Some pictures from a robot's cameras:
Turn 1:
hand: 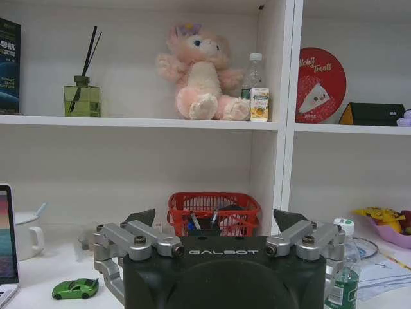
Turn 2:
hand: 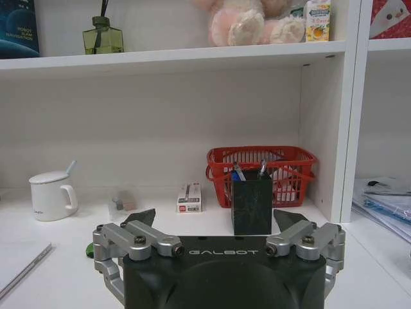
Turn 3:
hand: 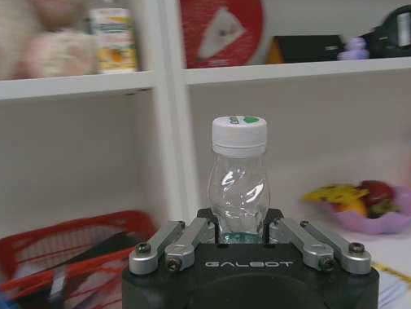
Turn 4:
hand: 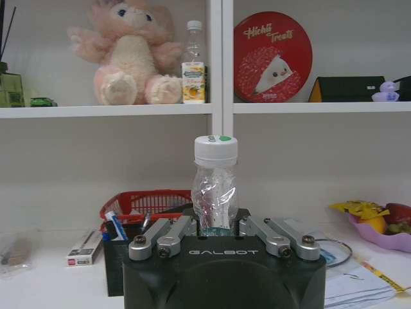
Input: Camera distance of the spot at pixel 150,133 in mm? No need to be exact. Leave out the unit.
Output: 695
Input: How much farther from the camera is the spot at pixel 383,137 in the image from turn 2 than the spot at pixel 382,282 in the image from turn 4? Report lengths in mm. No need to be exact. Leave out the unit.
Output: 229
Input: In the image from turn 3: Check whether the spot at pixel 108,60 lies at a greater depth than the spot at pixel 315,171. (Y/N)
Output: N
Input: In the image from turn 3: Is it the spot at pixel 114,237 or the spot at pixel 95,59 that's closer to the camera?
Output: spot at pixel 95,59
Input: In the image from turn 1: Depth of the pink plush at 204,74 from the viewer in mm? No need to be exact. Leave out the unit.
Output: 648
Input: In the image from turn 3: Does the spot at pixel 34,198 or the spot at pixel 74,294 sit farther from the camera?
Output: spot at pixel 34,198
